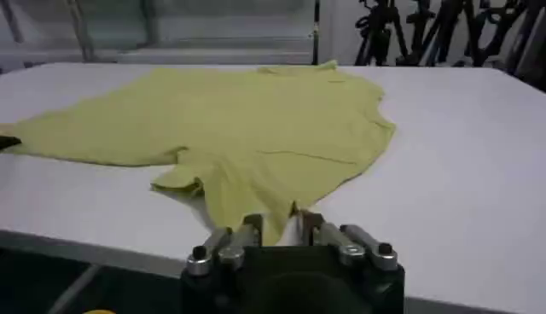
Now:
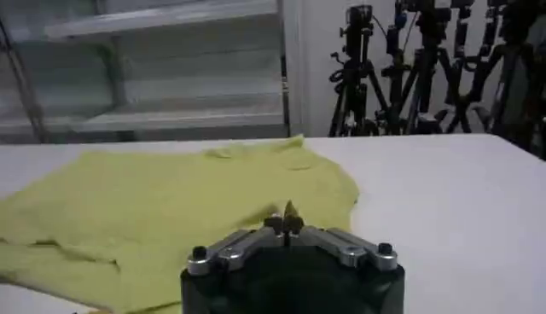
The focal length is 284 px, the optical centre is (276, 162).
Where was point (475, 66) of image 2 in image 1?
[499, 18]
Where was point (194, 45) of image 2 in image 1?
out of view
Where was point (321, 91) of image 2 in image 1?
[345, 38]
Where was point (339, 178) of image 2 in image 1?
[368, 88]
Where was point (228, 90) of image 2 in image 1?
[256, 32]
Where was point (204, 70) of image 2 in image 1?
[235, 10]
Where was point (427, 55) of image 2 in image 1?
[453, 5]
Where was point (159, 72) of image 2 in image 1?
[192, 10]
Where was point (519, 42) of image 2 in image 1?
out of view
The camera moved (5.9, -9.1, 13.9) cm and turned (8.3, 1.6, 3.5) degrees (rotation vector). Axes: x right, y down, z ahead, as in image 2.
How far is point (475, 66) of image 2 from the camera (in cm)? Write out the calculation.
Same point in image 1: (499, 18)
Lens distortion: small
With the camera's turn undone = (499, 18) rotated by (-8.3, -1.6, -3.5) degrees = (466, 57)
Shift in x = 466 - 475 = -9 px, too small to triangulate
Depth ≈ 111.2 cm
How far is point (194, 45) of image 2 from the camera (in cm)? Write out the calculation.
Same point in image 1: out of view, so can't triangulate
Depth ≈ 131.2 cm
